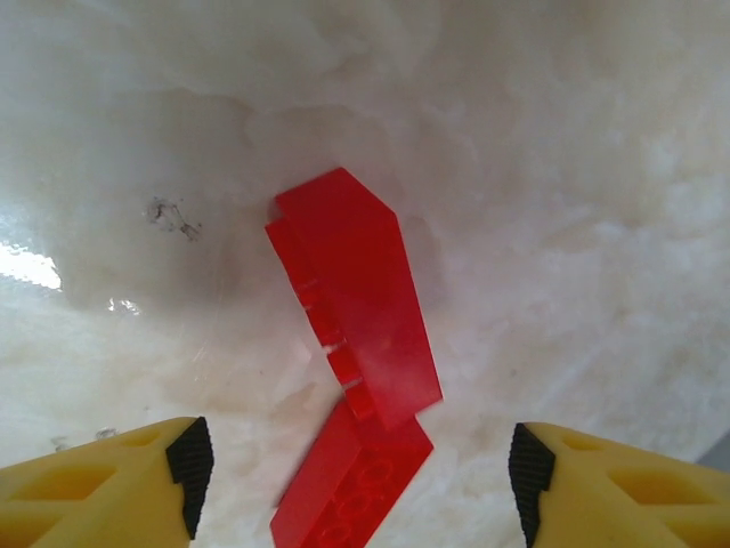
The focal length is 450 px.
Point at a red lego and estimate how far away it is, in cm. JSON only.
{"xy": [358, 467], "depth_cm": 14.5}
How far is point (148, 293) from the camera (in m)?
0.111
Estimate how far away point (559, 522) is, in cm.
7.3
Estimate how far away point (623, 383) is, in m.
0.236
